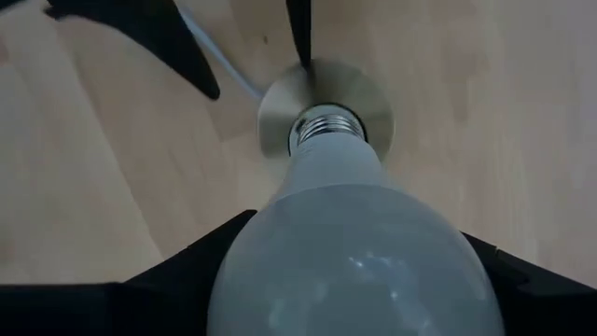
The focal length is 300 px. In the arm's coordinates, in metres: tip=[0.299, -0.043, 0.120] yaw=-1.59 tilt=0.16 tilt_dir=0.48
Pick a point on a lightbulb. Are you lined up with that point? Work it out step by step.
Lightbulb: at (349, 243)
Going straight down, the gripper lands at: (327, 157)
Gap right in the image ≈ 0.003 m
Gap up in the image ≈ 0.016 m, ignoring height (the point only appears below the landing spot because of the viewpoint)
Image right, in the arm's axes = (cos(yaw), sin(yaw)) = (cos(-1.59), sin(-1.59)) = (-0.019, -1.000)
Image up, in the arm's axes = (-sin(yaw), cos(yaw)) = (1.000, -0.019)
Move = gap right · image right + gap up · image up = 0.003 · (-0.019, -1.000) + 0.016 · (1.000, -0.019) = (0.016, -0.003) m
New position = tip + move = (0.299, -0.043) + (0.016, -0.003) = (0.315, -0.046) m
Distance to move = √(0.016² + (-0.003)²) = 0.016 m
Lined up (within 0.02 m)? 0.016 < 0.02, so yes
